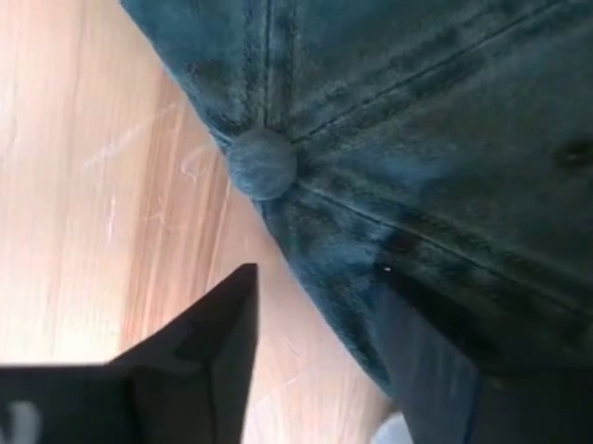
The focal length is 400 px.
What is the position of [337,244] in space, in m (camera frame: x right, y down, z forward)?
(0.011, 0.006, 0.108)

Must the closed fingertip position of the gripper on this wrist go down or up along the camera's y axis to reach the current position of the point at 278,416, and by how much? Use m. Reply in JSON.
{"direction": "down", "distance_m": 0.042}

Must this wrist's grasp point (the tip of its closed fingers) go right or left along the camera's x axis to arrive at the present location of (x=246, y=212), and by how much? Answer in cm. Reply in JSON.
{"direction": "left", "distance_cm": 2.0}

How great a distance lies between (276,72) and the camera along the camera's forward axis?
99 mm

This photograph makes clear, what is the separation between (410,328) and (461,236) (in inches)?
1.36

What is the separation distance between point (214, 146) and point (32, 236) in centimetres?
6.1

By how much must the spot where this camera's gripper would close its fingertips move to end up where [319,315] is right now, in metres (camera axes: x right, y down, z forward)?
(0.000, 0.009, 0.007)

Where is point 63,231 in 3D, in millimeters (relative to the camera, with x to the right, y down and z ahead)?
(-68, 3, 114)

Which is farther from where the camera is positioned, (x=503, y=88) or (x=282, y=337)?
(x=282, y=337)

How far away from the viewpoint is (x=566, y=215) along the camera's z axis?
104 millimetres

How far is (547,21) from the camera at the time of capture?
95mm

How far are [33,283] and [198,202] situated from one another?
0.058 meters

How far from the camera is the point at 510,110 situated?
0.100 m

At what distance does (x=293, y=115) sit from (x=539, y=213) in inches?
2.64

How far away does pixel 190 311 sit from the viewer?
7.6cm

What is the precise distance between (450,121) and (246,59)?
53 mm

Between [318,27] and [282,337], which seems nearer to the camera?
[318,27]

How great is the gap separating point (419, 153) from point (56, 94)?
9.8 cm

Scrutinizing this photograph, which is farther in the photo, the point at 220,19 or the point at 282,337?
the point at 282,337

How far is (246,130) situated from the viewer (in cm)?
10.2

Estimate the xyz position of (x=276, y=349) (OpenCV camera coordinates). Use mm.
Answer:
(-6, 38, 120)

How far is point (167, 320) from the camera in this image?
119 mm

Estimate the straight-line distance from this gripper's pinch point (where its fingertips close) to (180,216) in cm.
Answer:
4.3

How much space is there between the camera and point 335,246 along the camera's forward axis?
0.108 m

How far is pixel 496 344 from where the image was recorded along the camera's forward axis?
0.068 m
